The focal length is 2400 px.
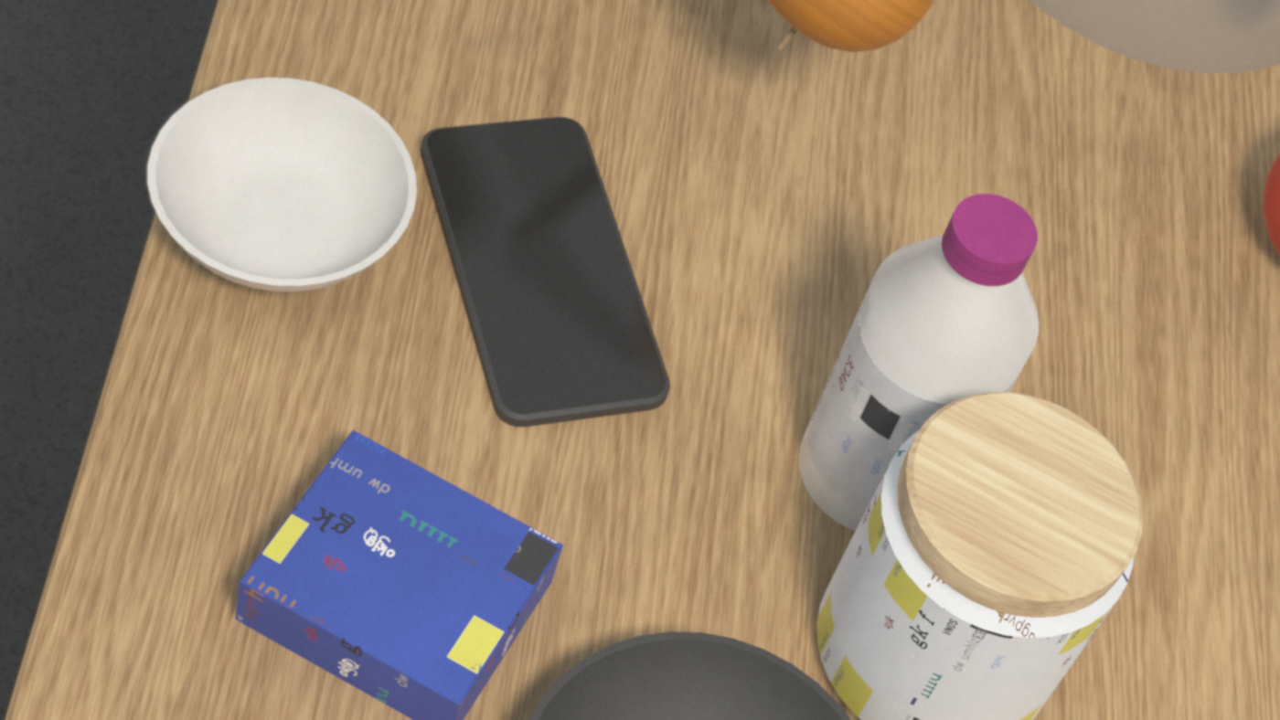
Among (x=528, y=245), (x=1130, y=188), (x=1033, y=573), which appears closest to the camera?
(x=1033, y=573)

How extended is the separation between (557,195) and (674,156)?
0.062 meters

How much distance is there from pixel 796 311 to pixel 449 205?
0.481 ft

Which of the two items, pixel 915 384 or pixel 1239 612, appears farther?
pixel 1239 612

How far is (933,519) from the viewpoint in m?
0.785

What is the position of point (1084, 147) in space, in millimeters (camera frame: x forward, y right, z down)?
(1055, 195, -93)

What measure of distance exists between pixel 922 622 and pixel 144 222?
101.6 cm

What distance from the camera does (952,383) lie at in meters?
0.833

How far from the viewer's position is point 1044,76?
1075 millimetres

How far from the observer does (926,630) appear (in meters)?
0.803

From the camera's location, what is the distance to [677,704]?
2.779 feet

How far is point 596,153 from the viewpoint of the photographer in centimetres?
100.0

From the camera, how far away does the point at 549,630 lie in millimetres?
867

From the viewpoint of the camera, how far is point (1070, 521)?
79.5cm

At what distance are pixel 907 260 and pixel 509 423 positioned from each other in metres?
0.171

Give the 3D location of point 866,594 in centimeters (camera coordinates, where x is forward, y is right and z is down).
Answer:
(82.6, 7.8, 8.1)

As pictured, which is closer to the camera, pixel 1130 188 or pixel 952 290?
pixel 952 290
